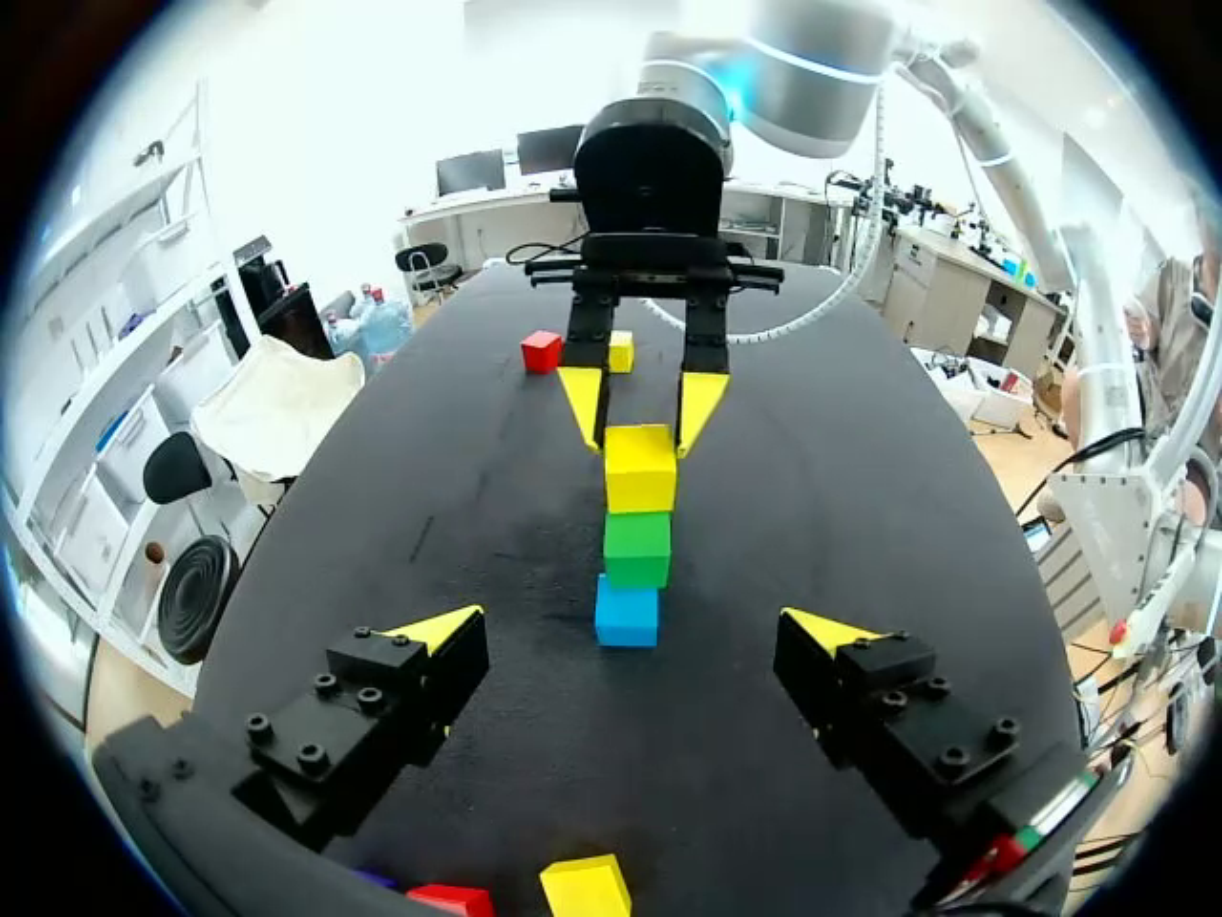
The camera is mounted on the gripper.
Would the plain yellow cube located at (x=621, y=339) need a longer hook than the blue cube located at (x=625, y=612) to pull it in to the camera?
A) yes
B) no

A)

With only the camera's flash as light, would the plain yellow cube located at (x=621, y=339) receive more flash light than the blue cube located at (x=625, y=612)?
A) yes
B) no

B)

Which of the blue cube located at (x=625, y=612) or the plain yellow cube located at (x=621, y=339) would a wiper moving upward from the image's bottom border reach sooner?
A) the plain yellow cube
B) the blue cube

B)

